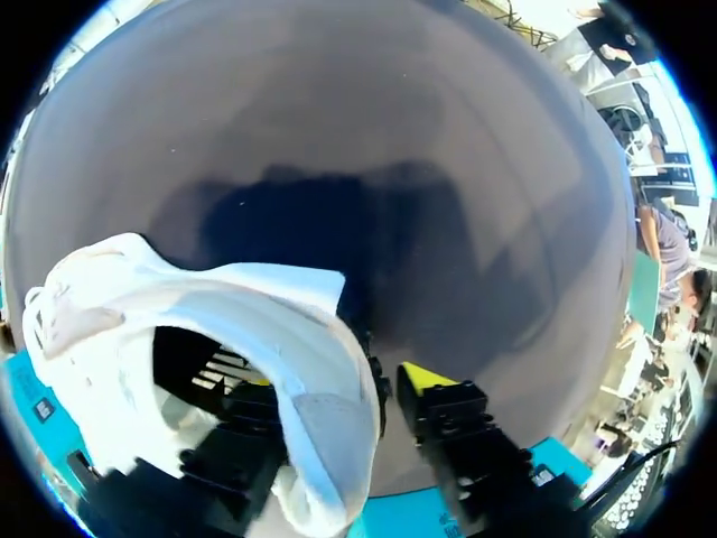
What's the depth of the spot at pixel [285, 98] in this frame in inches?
4.8
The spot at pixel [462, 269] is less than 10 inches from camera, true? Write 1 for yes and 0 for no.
1
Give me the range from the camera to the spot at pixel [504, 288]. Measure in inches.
6.6
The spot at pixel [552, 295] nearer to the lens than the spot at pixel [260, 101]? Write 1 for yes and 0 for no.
0
